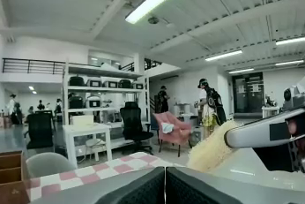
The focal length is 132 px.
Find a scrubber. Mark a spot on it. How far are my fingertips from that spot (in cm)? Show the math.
Where the fingertips would meet: pixel (173, 163), depth ~ 11.0 cm
Scrubber: pixel (212, 152), depth ~ 16.7 cm
Ahead = object depth - fingertip depth = 16.7 - 11.0 = 5.7 cm
Right of the fingertips ~ 5.8 cm
Down from the fingertips ~ 1.4 cm
Distance = sqrt(ahead**2 + right**2 + down**2) = sqrt(5.7**2 + 5.8**2 + 1.4**2) = 8.3 cm
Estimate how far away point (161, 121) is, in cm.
278.2
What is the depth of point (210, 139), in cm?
17.9
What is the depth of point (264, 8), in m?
1.907
